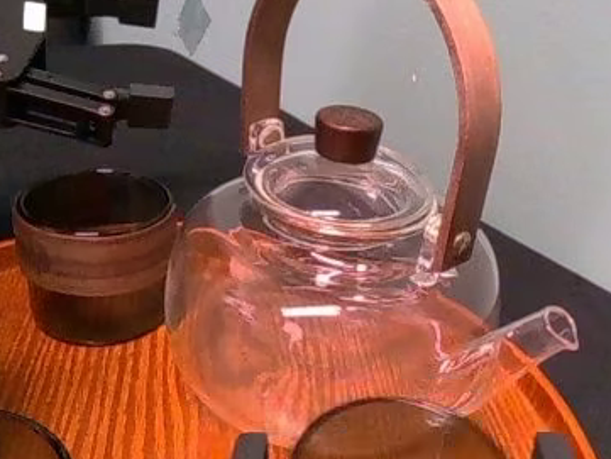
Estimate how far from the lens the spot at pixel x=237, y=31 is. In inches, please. Approximately 27.9 in
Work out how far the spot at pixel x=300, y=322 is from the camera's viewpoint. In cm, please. Approximately 23.6 cm
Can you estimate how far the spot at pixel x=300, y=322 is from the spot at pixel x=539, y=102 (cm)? Approximately 27.1 cm
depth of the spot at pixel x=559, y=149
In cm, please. Approximately 42.0 cm
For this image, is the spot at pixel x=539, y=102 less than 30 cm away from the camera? No
